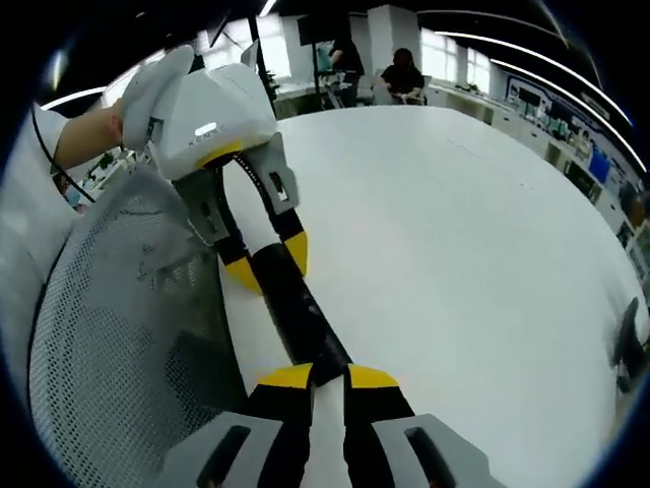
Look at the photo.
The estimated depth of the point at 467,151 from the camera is 395 millimetres.
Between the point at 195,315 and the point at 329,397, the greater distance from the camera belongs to the point at 195,315.
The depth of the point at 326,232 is 248 millimetres.
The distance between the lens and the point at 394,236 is 235 millimetres.
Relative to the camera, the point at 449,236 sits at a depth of 228 millimetres.
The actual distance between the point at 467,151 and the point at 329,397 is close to 568 millimetres.
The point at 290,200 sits 162 millimetres from the camera.
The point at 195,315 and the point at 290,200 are 151 millimetres apart.
